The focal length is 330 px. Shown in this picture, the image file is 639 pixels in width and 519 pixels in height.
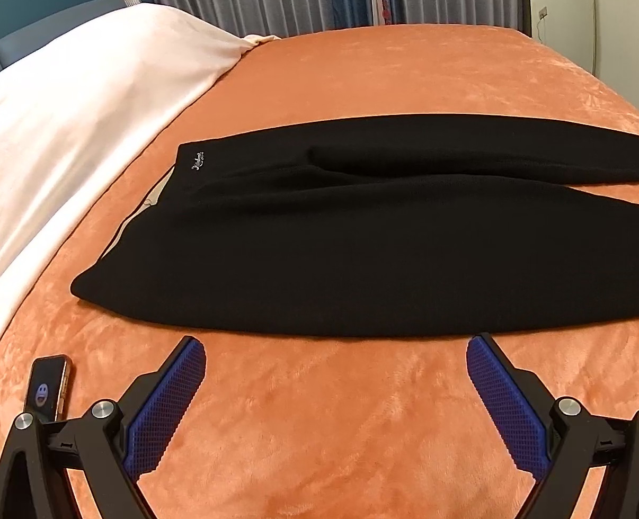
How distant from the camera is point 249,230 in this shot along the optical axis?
314 mm

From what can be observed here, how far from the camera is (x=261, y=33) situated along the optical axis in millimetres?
1705

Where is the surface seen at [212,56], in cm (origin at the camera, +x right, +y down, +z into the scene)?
(-36.7, -66.4, 89.9)

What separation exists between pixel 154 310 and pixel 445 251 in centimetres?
25.6

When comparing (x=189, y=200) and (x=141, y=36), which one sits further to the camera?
(x=141, y=36)

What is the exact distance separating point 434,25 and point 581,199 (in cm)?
126.7

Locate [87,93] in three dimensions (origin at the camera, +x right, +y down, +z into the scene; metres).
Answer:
(-0.531, -0.362, 0.531)

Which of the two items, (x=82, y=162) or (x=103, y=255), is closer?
(x=103, y=255)

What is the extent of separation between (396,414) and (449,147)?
0.289 m

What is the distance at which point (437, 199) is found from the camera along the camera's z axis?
295 mm

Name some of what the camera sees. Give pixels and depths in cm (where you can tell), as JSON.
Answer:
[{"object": "smooth white pillow", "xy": [44, 146]}, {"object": "glossy phone", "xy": [50, 387]}, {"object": "plushy orange blanket", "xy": [388, 448], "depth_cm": 16.6}]

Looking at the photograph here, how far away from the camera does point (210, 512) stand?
14.8cm

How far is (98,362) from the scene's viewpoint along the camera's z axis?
0.797 feet

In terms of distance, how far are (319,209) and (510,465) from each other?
26.8 cm

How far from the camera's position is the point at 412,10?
1.420 meters

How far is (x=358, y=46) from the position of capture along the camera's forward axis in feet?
2.925

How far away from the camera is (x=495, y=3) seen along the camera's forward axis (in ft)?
4.069

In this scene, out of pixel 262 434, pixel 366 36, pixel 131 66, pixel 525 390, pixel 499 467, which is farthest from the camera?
pixel 366 36
